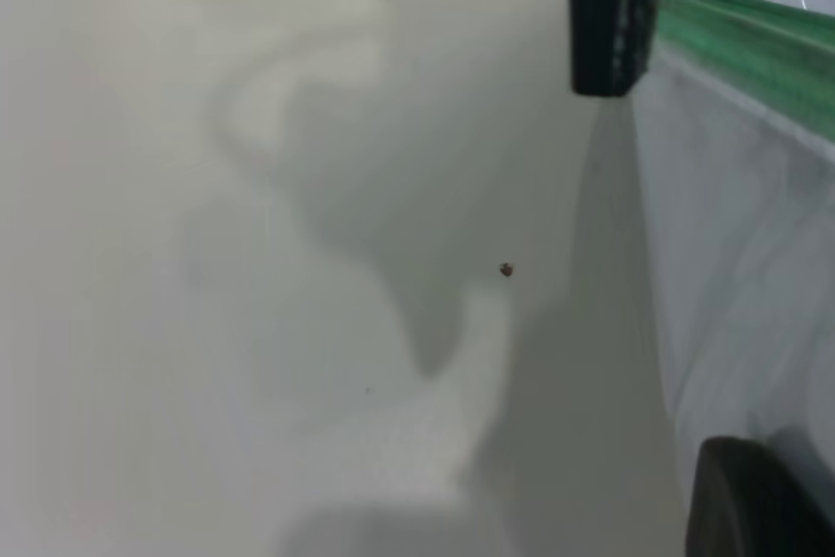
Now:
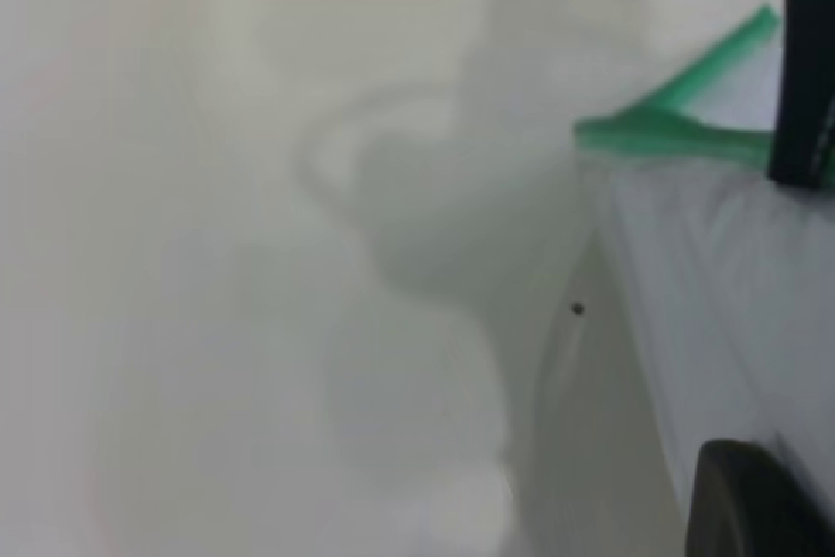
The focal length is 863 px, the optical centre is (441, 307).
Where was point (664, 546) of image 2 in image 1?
[602, 510]
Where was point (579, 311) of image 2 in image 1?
[508, 273]
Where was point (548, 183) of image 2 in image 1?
[461, 132]
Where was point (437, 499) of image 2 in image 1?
[361, 482]
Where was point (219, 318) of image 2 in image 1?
[109, 305]
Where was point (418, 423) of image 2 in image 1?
[337, 403]
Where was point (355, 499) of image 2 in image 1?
[273, 490]
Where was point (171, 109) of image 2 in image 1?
[37, 75]
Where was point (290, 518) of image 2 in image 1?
[203, 516]
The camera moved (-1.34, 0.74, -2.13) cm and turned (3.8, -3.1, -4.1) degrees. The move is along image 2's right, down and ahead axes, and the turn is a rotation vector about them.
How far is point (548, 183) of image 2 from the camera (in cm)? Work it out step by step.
In image 1: (461, 132)
Lens distortion: small
Corrected for the turn = (461, 132) rotated by (-3.8, 3.1, 4.1) degrees = (518, 194)
Shift in x = 518 - 548 = -30 px
Pixels from centre = 518 - 441 = 77 px
Depth = (focal length * move right - pixels from centre * move ahead) / shift = (863 * (-1.34) - 77 * (-2.13)) / (-30) = (-1156.42 - (-164.01)) / (-30) = -992.41 / (-30) = 33.1 cm
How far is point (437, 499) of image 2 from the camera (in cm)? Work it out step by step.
In image 1: (361, 482)
Lens distortion: small
Corrected for the turn = (361, 482) rotated by (-3.8, 3.1, 4.1) degrees = (393, 537)
Shift in x = 393 - 437 = -44 px
Pixels from centre = 393 - 441 = -48 px
Depth = (focal length * move right - pixels from centre * move ahead) / shift = (863 * (-1.34) - (-48) * (-2.13)) / (-44) = (-1156.42 - 102.24) / (-44) = -1258.66 / (-44) = 28.6 cm
